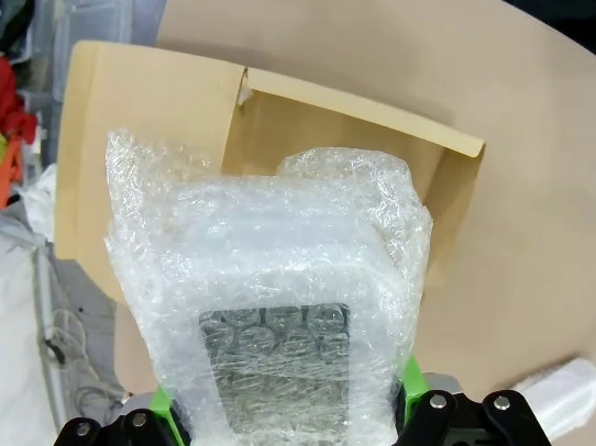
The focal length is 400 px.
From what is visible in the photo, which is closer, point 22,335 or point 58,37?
point 58,37

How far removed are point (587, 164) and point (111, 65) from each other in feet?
1.576

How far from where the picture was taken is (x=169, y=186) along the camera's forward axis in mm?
110

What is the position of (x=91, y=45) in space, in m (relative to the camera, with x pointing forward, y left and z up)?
(0.316, 0.192, 0.169)

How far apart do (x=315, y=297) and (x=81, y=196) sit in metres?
0.340

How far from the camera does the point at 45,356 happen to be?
162.8 cm

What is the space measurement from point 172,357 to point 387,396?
0.219 feet

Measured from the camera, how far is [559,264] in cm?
38.6

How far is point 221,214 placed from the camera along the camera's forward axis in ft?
0.342

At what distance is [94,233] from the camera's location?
0.357 metres

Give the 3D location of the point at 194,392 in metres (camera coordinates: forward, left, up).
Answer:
(0.109, 0.031, -0.051)

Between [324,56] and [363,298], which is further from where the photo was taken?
[324,56]

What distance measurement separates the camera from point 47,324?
5.155 feet

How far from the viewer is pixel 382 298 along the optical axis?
0.100 m

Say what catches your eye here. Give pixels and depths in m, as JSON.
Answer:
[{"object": "box", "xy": [359, 133], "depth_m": 0.358}]

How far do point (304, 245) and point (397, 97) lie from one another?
0.288 m

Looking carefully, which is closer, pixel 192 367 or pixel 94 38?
pixel 192 367

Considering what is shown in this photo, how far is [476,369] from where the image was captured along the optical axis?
443 mm
